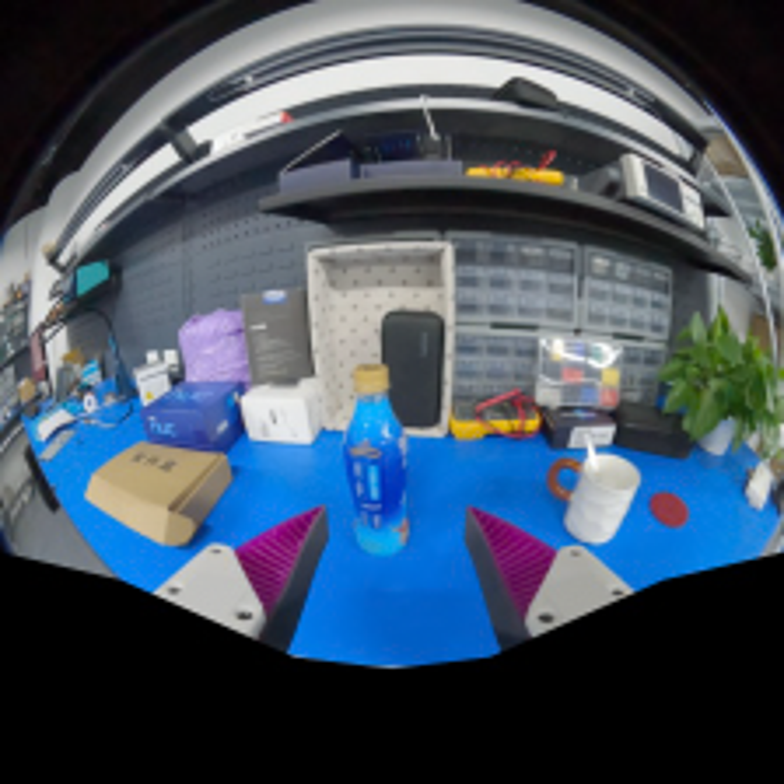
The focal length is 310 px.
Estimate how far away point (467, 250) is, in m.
0.522
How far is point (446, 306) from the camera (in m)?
0.479
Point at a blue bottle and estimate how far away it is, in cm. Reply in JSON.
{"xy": [372, 446], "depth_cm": 26.0}
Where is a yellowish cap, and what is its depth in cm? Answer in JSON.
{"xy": [369, 379], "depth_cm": 25.4}
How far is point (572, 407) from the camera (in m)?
0.533
